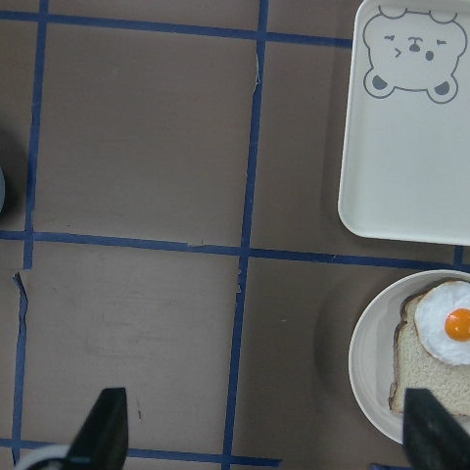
(1) To place a caption next to the bread at (462, 387) outside the gap between the bread at (462, 387) and the gripper, should it sit to the left or right of the bread at (462, 387)?
Solution: right
(2) To line up the gripper with the bread at (462, 387), which way, left or right, should the gripper be moved in the camera's view?
Solution: right
